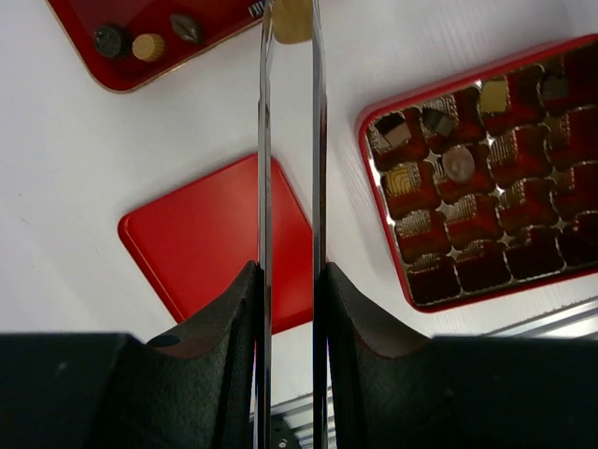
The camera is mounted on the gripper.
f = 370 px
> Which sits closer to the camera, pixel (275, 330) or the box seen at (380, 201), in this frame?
the box seen at (380, 201)
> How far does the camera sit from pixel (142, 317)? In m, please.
approx. 0.423 metres
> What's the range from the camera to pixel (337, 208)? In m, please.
approx. 0.355 metres
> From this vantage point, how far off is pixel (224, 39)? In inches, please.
approx. 11.4 inches
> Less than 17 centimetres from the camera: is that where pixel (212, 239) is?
nope
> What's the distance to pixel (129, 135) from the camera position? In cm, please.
approx. 34.3 centimetres
